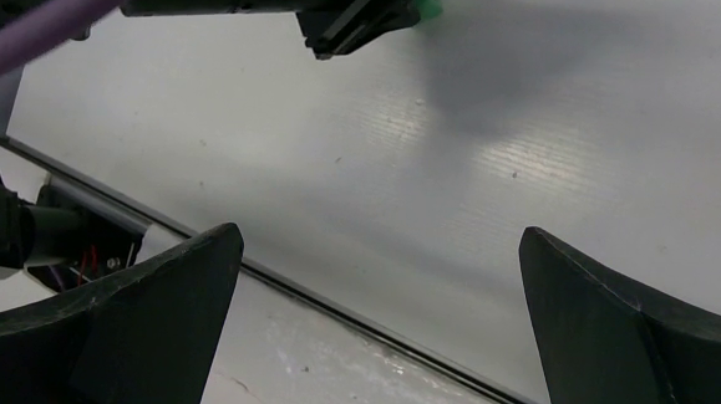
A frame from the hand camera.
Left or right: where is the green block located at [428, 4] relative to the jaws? The green block located at [428, 4]? right.
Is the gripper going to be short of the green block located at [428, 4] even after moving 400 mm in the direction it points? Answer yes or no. No.
